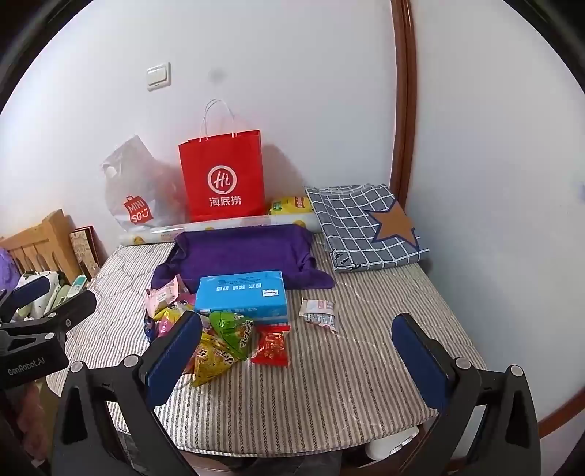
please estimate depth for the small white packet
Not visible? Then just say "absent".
The depth is 0.379 metres.
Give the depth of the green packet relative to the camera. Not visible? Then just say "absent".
It's about 0.298 metres away.
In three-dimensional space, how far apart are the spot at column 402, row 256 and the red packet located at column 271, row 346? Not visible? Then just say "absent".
Best guess: 0.372 metres.
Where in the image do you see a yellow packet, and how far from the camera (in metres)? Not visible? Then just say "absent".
column 208, row 361, 0.277 metres
